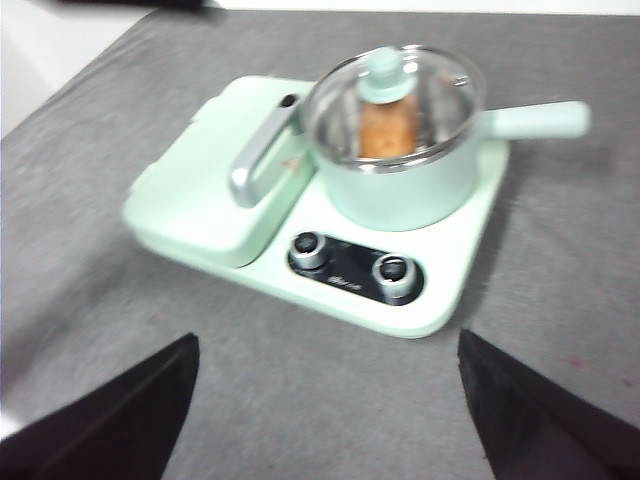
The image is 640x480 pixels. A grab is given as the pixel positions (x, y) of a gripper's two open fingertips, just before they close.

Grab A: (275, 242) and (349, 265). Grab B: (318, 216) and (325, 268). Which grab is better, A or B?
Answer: A

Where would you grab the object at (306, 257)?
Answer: [[283, 246], [340, 260]]

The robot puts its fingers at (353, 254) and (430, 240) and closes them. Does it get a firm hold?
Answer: No

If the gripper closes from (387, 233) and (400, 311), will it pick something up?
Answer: No

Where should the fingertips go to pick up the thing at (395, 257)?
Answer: [[365, 284], [429, 272]]

